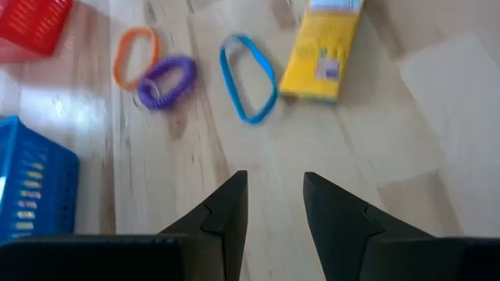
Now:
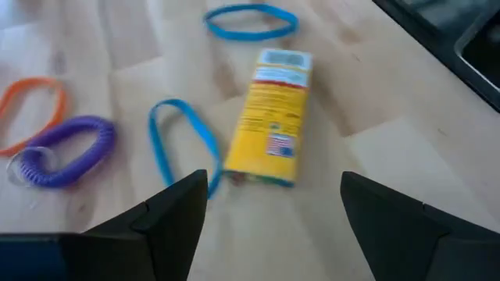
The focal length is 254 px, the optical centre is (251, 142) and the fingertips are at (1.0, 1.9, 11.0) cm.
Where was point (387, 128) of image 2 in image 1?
[443, 46]
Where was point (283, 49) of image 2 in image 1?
out of view
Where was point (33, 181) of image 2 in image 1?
[146, 106]
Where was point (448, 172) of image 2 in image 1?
out of view
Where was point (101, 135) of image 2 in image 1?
[186, 69]
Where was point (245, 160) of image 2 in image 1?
[296, 83]
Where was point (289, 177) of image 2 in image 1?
[332, 97]
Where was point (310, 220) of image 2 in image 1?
[350, 132]
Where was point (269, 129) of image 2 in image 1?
[319, 54]
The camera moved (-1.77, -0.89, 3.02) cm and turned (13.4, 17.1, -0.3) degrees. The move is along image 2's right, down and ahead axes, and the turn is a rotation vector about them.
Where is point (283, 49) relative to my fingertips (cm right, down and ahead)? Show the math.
In image 1: out of view, so can't triangulate
Depth by eye ≈ 19.3 cm
Right of the camera = (x − centre x) × depth / focal length = (283 − 251) × 19.3 / 254 = 2.4 cm
Down from the camera = (y − centre y) × depth / focal length = (49 − 142) × 19.3 / 254 = -7.1 cm
Offset = (right, down, depth) − fingertips = (2.4, -7.1, 19.3) − (1.0, 1.9, 11.0) = (1.4, -9.0, 8.3) cm
Would closing now pinch that exact spot? no
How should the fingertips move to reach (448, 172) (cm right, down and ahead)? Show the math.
In image 1: out of view, so can't triangulate
Depth by eye ≈ 13.5 cm
Right of the camera ≈ 10.6 cm
Down from the camera ≈ 1.7 cm
Offset = (right, down, depth) − fingertips = (10.6, 1.7, 13.5) − (1.0, 1.9, 11.0) = (9.6, -0.2, 2.5) cm
Would closing now pinch that exact spot? no
